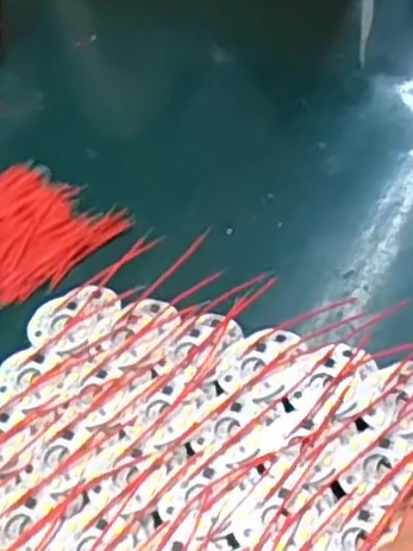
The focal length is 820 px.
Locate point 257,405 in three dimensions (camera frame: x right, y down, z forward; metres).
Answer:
(0.021, 0.053, 0.335)

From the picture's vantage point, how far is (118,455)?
328 mm

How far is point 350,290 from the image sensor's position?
1.347 ft

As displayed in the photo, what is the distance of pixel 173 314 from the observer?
371 mm

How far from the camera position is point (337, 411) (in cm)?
32.8

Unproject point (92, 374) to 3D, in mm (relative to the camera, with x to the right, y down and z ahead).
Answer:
(-49, 43, 357)

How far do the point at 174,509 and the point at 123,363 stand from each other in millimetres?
74

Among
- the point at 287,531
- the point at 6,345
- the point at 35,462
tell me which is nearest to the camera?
the point at 287,531

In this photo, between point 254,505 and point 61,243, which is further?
point 61,243

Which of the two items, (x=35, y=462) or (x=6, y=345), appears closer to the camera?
(x=35, y=462)

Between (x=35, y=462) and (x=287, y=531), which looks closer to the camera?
(x=287, y=531)

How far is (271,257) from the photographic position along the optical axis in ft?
1.414

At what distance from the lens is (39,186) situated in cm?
48.3

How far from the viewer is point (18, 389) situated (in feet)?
1.172

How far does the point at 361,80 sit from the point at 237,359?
0.784 ft

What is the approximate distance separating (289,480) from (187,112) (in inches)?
11.52

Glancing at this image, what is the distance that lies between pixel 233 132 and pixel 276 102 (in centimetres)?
4.0

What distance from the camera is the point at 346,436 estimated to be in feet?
1.049

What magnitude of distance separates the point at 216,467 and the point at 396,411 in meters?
0.075

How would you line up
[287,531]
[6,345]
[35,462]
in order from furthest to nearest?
[6,345]
[35,462]
[287,531]

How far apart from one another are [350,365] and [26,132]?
33.0 centimetres

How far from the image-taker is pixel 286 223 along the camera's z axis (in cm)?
44.8

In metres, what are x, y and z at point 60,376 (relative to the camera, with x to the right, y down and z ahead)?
(-0.062, 0.044, 0.359)
